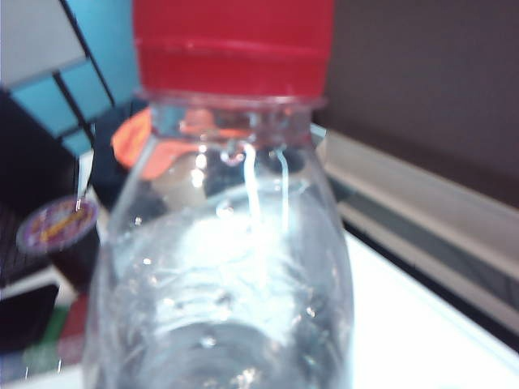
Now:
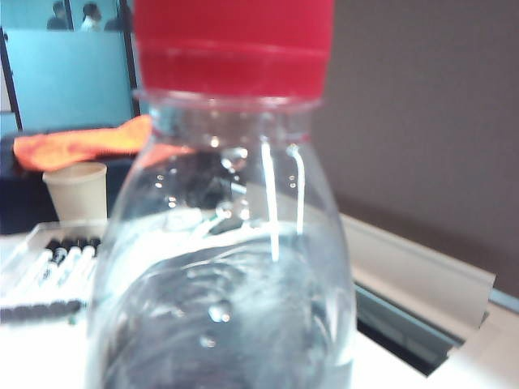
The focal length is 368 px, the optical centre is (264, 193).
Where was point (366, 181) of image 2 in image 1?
[458, 136]
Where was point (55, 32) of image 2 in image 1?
out of view
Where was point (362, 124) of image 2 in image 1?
[449, 77]
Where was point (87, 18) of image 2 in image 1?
out of view
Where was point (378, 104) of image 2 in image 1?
[468, 56]
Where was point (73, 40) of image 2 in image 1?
out of view
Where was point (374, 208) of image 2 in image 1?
[470, 163]
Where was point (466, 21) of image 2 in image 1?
out of view
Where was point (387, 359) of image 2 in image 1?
[488, 337]
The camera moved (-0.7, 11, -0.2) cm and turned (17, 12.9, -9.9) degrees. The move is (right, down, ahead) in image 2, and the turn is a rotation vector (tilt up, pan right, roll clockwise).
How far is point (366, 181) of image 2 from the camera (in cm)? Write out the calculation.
In image 1: (458, 136)
Lens distortion: small
Corrected for the turn = (458, 136) rotated by (-17, -12.9, 9.9) degrees = (360, 271)
Disparity in y = 271 - 181 = 90 px
Pixels from centre = 271 - 193 = 78 px
Depth = (focal length * move down - pixels from centre * move ahead) / disparity = (368 * 11 - 78 * (-0.2)) / 90 = (4048 - (-15.6)) / 90 = 4063.6 / 90 = 45.2 cm
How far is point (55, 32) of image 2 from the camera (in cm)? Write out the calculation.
In image 1: out of view, so can't triangulate
Estimated depth: about 223.1 cm
